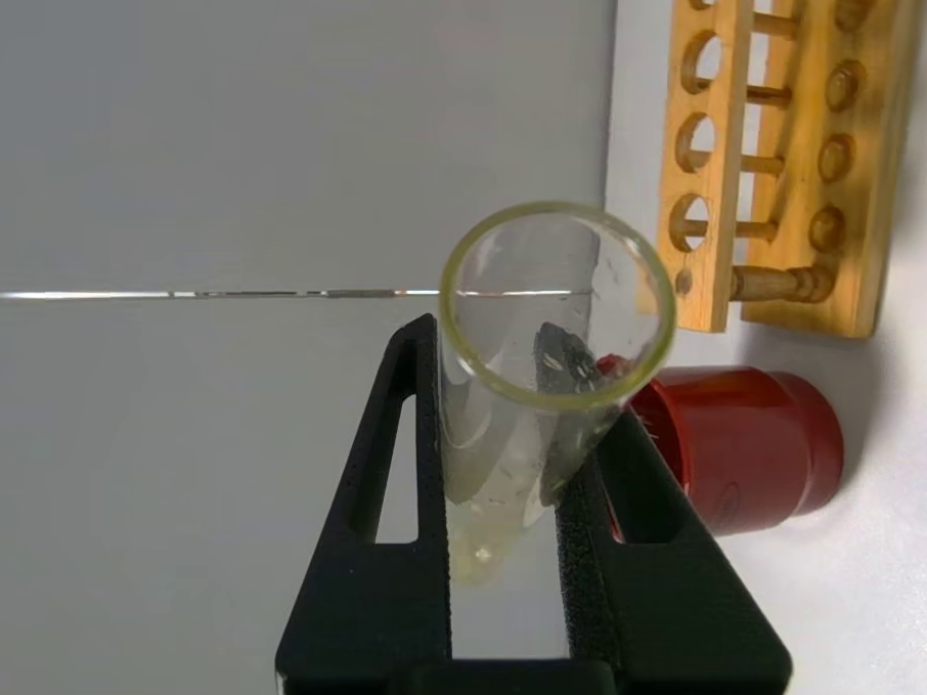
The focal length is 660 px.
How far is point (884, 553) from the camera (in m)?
0.279
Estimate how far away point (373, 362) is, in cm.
45.2
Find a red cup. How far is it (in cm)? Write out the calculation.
Pixel: (735, 451)
Edge pixels: (706, 367), (799, 514)
Apparent size = sqrt((799 - 706)**2 + (514 - 367)**2) = 174 px
Real size ~ 7.6 cm
Depth = focal length * real size / apparent size = 660 * 7.6 / 174 = 28.8 cm
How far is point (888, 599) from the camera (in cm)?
27.8
